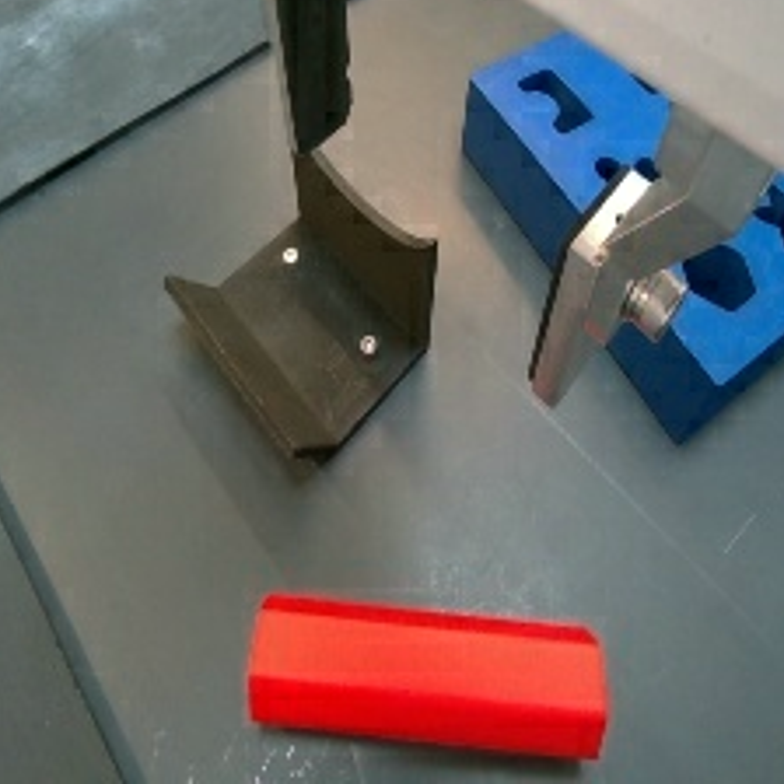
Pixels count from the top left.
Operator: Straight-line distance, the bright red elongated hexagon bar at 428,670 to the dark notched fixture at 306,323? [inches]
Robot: I'd say 6.9 inches.
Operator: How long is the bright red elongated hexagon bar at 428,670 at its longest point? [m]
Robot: It measures roughly 0.152 meters.
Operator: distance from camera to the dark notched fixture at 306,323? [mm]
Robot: Around 344 millimeters.
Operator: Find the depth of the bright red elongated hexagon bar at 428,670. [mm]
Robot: Maybe 229 millimeters.
